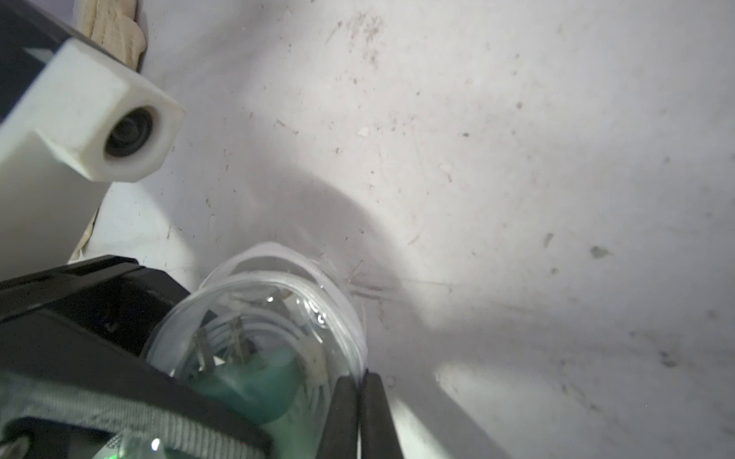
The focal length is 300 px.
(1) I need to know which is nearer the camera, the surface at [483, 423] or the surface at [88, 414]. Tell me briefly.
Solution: The surface at [88, 414] sits closer.
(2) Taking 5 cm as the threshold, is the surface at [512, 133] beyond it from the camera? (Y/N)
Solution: Y.
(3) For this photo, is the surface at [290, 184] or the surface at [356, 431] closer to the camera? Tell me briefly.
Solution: The surface at [356, 431] is the nearer one.
